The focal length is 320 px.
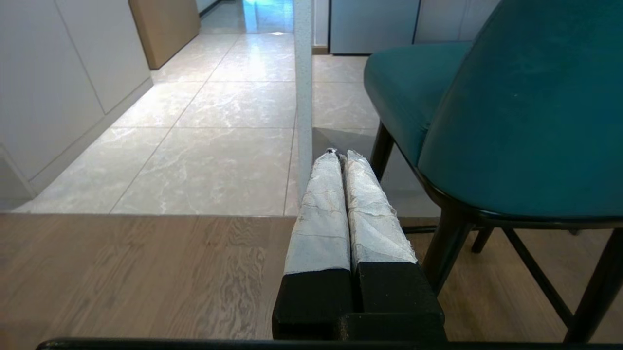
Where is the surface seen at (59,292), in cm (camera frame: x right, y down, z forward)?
(-72.2, 32.5, 89.3)

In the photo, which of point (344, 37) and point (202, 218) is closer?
point (202, 218)

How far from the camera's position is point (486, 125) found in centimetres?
28.3

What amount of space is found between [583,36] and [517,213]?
0.561 ft

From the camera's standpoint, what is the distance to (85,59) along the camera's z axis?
4.723 feet

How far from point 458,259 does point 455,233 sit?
2.194ft

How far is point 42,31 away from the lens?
1223 mm

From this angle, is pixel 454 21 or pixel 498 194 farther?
pixel 454 21

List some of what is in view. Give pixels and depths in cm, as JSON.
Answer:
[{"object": "teal stool", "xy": [511, 122], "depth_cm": 26.9}]

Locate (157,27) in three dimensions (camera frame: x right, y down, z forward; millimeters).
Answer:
(-1119, -1098, 2273)

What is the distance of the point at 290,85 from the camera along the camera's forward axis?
2.052 meters

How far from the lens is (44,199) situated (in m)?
1.199

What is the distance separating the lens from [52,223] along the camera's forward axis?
109.8cm

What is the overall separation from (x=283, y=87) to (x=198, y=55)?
3.239 feet

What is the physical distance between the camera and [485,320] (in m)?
0.838

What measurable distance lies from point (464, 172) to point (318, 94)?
5.540ft

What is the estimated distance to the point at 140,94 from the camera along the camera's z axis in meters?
1.900

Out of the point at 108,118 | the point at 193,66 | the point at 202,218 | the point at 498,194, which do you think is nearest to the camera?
the point at 498,194
